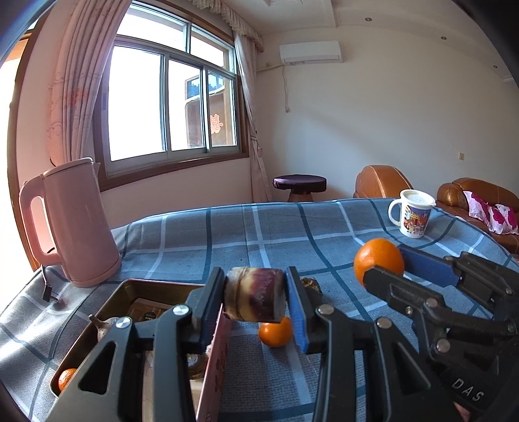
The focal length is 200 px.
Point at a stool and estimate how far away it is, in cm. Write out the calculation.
Position in the image: (300, 185)
Opposite edges: (274, 188), (326, 188)
Apparent size = 326 - 274 = 52 px
Actual size: about 56.6 cm
Depth = focal length * actual size / apparent size = 200 * 56.6 / 52 = 217.7 cm
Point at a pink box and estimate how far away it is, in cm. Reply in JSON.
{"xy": [214, 367], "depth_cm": 12.8}
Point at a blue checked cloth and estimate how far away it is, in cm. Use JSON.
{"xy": [259, 234], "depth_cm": 40.8}
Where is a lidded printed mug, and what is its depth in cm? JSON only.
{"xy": [414, 213], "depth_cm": 34.4}
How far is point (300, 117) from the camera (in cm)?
223.9
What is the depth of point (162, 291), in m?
0.230
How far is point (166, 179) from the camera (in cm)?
129.6
